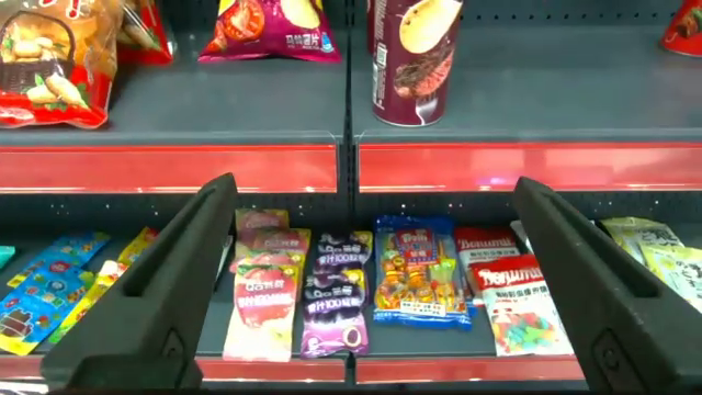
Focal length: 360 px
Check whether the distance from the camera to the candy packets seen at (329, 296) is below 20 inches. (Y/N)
N

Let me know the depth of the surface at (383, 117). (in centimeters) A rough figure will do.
31 centimeters

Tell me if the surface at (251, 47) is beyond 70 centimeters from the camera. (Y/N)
N

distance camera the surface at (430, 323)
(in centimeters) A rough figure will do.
58 centimeters

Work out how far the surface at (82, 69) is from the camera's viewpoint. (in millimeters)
319 millimeters

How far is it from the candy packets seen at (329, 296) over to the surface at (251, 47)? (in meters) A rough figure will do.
0.41 meters

